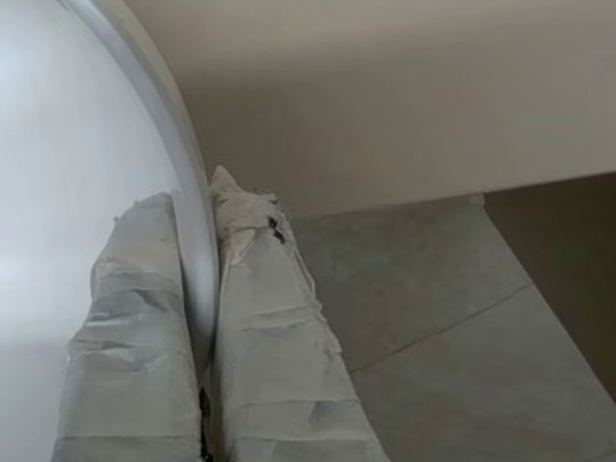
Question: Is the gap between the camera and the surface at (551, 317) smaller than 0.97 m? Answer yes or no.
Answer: No.

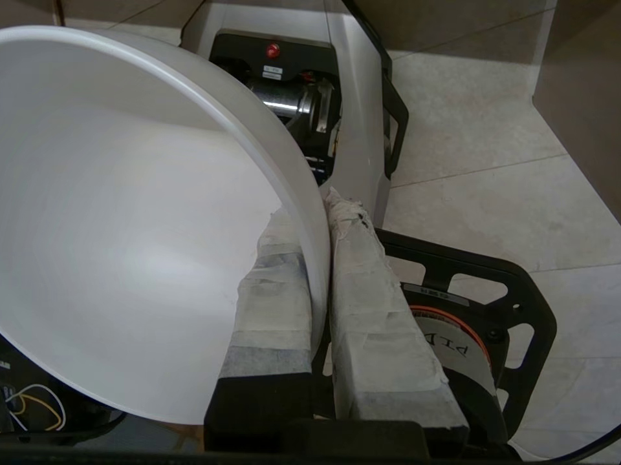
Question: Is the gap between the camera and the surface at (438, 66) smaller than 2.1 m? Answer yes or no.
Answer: Yes.

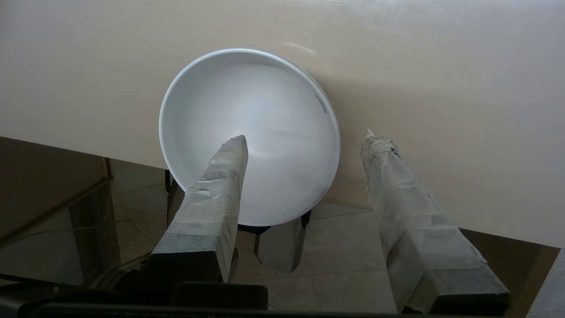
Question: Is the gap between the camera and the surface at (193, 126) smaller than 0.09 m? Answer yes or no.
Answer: No.

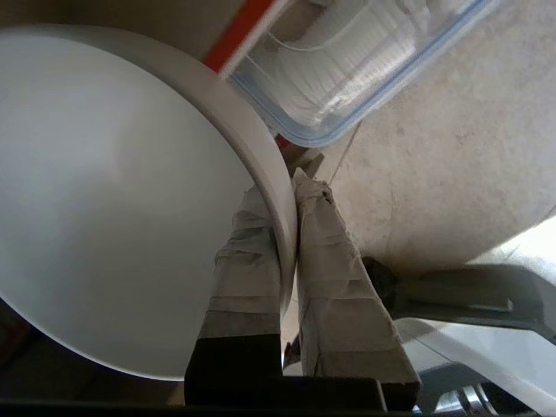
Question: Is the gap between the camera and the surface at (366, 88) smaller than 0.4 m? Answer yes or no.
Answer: Yes.

